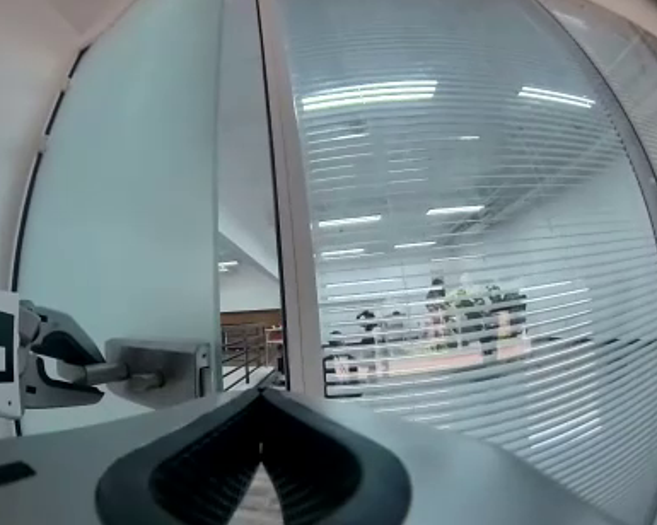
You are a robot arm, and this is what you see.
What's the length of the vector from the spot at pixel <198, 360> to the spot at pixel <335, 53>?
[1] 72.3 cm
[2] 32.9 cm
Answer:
1
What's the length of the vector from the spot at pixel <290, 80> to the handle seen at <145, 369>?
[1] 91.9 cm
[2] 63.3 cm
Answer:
2
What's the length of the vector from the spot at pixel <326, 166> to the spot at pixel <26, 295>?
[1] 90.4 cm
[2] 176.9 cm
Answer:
1
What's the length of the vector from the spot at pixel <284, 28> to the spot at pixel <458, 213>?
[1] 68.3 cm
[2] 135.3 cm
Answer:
1
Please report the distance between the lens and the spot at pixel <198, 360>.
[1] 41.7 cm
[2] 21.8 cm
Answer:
2
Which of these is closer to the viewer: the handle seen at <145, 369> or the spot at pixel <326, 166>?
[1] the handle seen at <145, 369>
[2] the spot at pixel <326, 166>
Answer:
1
